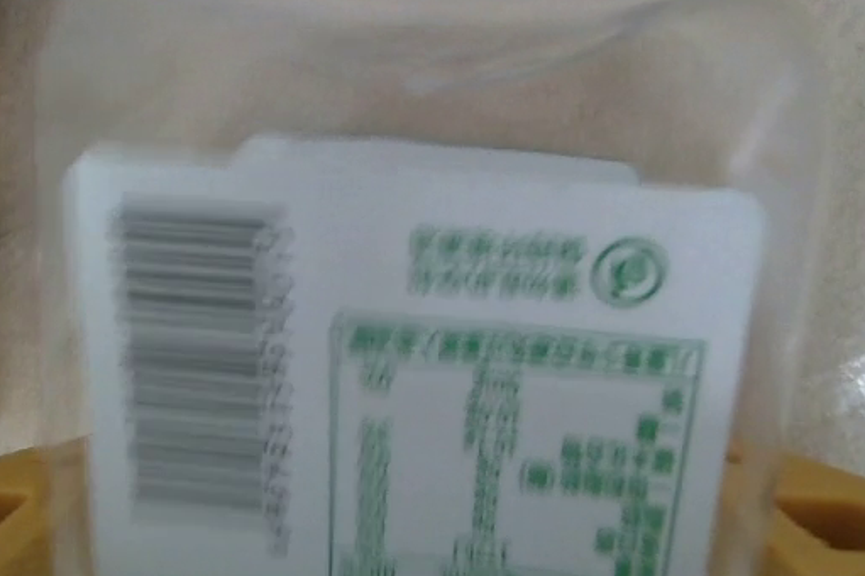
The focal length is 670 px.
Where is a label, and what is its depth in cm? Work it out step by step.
Position in the image: (410, 395)
Edges: (90, 389), (735, 389)
Size in the image = 735 - 90 = 645 px
Real size ~ 5.4 cm
Distance from the camera = focal length * real size / size in the image = 670 * 5.4 / 645 = 5.6 cm
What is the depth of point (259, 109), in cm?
9.4
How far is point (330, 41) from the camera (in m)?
0.090
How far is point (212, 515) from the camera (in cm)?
5.9
